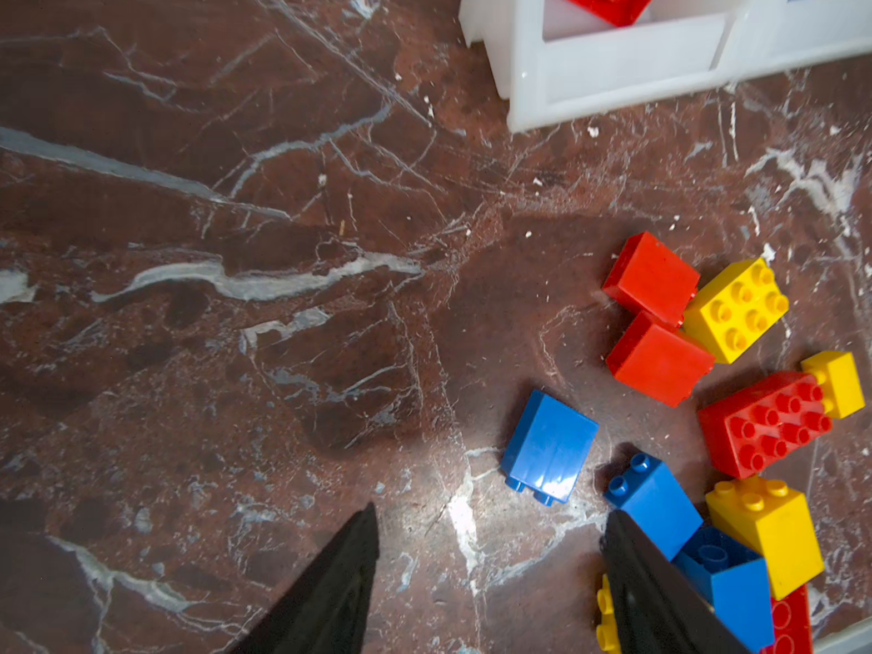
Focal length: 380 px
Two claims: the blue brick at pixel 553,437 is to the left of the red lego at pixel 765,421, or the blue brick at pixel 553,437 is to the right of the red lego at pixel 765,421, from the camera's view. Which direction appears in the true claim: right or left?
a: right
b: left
b
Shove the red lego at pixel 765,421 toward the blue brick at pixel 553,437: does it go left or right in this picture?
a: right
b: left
b
